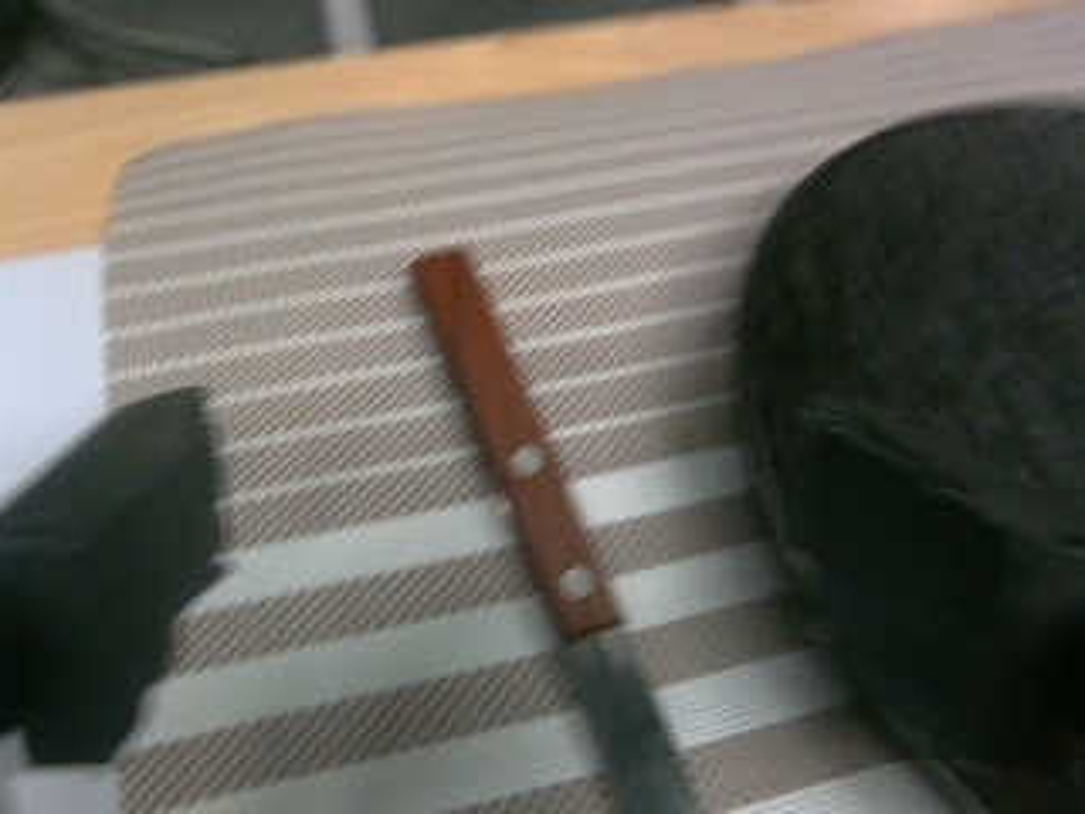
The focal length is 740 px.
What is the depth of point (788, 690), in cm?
14.0
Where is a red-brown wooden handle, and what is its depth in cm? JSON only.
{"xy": [571, 581], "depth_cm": 14.1}
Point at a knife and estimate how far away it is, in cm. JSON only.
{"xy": [645, 771], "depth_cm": 13.1}
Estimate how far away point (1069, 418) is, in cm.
16.0
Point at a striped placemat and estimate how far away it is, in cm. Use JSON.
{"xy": [364, 693], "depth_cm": 14.0}
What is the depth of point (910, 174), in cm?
18.5
